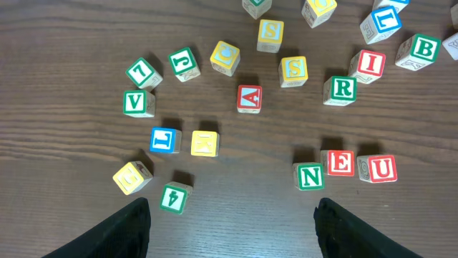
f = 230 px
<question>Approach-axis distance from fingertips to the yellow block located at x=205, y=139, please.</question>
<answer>I'd say 180 mm.</answer>
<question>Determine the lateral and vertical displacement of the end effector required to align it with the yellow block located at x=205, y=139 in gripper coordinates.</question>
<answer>Move 30 mm left and 65 mm down.</answer>
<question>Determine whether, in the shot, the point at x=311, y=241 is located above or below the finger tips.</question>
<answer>In the shot, the point at x=311, y=241 is below the finger tips.</answer>
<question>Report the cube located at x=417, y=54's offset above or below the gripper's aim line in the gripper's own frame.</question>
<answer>About 31 mm up.</answer>
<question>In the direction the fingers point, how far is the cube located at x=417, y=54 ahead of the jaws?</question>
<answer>Approx. 220 mm.</answer>
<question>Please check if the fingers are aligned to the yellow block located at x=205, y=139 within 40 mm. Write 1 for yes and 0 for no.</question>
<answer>0</answer>
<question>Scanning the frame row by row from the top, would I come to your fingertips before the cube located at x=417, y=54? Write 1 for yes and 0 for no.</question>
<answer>0.</answer>
